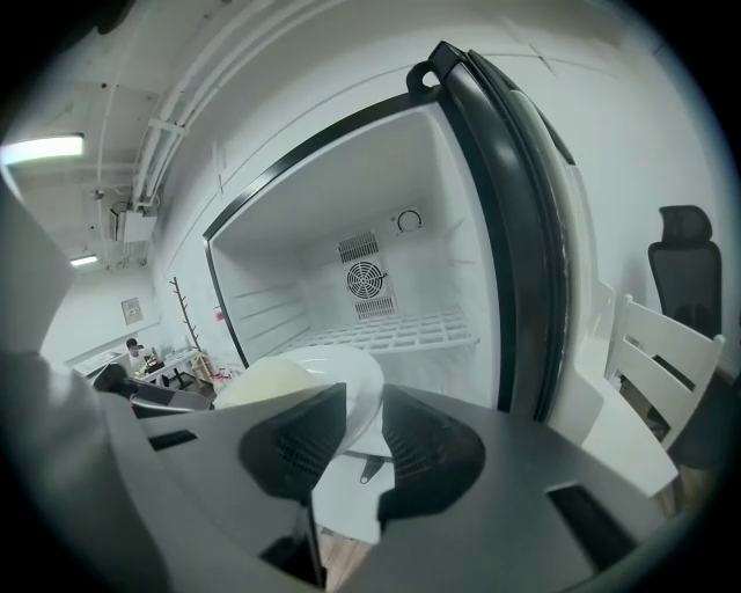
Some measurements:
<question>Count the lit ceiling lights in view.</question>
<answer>There are two lit ceiling lights.</answer>
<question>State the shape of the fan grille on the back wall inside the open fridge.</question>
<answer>Round, like a circle.</answer>
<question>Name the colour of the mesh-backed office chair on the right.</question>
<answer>The office chair is black.</answer>
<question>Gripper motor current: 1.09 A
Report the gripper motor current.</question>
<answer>The gripper motor current is 1.09 A.</answer>
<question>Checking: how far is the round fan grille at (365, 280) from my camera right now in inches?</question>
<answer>around 14.6 inches</answer>
